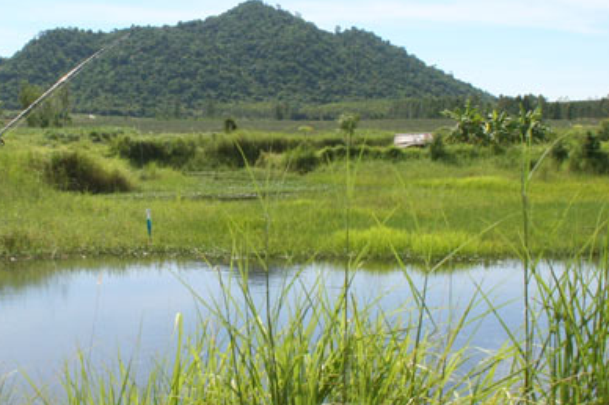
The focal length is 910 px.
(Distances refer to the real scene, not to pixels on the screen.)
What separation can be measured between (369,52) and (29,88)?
56.2m

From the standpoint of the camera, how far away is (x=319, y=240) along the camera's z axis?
1256cm

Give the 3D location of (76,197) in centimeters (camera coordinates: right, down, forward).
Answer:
(-454, -11, 1784)

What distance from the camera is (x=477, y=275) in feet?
35.6

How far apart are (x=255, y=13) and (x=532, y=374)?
2607 inches

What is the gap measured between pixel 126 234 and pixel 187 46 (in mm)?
37290

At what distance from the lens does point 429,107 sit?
170 feet

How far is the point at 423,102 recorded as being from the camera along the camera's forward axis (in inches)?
2066

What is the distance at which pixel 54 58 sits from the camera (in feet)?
71.0

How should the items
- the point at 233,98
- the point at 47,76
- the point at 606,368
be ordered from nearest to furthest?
1. the point at 606,368
2. the point at 47,76
3. the point at 233,98

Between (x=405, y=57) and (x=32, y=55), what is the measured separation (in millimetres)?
51703

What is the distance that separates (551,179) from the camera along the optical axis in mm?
21860

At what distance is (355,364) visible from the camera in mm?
2587

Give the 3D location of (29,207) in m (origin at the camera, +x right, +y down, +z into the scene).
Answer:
(-4.79, 0.09, 15.56)

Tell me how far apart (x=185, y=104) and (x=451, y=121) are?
1826cm

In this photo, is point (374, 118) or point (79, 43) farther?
point (374, 118)

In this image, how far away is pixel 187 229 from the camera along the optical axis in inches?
551

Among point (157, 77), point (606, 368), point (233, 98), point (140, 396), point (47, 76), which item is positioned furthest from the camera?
point (233, 98)

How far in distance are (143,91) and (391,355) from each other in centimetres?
4717

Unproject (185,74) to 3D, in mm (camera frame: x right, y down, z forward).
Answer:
(-6901, -7447, 52481)

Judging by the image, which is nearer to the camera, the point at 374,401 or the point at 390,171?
the point at 374,401

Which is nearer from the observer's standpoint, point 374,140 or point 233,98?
point 374,140

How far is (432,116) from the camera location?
5158cm
